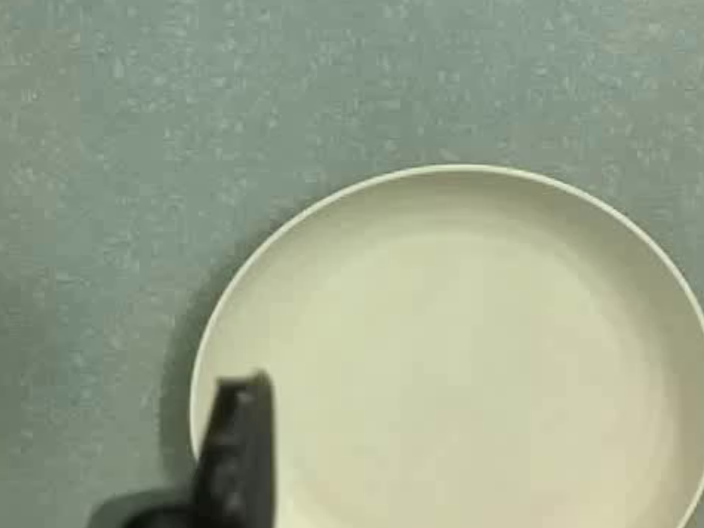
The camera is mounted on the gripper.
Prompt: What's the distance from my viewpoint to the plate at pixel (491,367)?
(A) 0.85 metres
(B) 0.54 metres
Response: B

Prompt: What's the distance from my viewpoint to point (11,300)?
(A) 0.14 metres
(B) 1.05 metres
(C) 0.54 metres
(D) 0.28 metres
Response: C

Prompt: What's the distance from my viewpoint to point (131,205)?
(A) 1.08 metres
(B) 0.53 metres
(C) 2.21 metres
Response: B

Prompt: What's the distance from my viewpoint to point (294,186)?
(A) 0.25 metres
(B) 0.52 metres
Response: B

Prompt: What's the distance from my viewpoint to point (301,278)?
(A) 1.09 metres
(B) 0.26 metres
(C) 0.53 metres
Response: C

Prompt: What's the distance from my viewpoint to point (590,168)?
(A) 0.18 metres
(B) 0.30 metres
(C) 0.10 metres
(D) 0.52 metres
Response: D

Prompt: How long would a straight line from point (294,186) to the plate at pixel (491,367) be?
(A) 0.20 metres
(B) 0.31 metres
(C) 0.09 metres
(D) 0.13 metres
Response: D

